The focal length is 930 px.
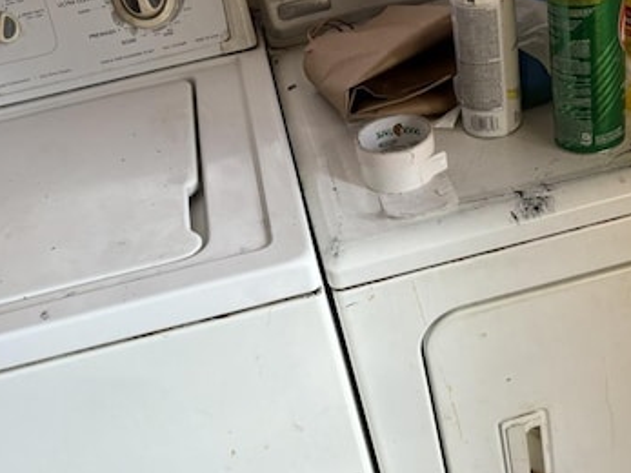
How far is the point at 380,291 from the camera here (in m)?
0.93

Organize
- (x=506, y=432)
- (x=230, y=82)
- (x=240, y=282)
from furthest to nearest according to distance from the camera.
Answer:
(x=230, y=82)
(x=506, y=432)
(x=240, y=282)

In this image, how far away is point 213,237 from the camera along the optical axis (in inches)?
37.0

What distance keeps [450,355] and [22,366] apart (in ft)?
1.42

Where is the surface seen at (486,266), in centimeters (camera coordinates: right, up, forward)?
(17, -3, 93)

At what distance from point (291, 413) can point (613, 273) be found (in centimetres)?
37

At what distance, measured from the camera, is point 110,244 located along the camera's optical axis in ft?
3.17

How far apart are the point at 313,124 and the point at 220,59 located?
0.88ft

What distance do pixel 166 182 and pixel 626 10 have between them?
20.9 inches

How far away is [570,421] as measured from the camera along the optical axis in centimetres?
107

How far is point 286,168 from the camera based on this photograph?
1.03m

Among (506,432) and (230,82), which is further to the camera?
(230,82)

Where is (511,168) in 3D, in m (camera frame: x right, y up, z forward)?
(0.21, 0.07, 0.97)

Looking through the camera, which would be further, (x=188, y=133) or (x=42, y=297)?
(x=188, y=133)

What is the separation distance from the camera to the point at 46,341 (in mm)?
886

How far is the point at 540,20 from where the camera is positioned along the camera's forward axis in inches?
41.1

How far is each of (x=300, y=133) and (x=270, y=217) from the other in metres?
0.19

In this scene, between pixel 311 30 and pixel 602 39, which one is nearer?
pixel 602 39

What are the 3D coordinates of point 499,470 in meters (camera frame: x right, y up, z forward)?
(0.22, -0.28, 1.10)

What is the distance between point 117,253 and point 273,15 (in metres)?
0.52

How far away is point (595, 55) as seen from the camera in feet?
3.00

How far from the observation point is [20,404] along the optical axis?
3.03ft

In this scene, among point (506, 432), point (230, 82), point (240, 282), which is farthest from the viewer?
point (230, 82)
